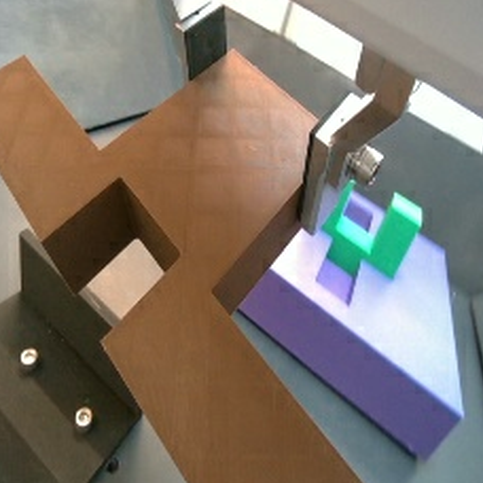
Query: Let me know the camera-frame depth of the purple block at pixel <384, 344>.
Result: 273 mm.
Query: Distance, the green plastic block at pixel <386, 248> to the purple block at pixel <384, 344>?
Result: 92 mm.
